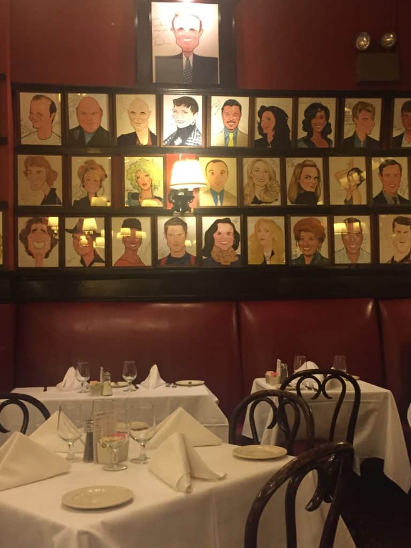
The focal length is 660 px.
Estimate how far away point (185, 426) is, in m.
2.408
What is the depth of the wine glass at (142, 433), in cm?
216.4
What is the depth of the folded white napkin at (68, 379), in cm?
420.7
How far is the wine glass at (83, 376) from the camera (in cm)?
413.7
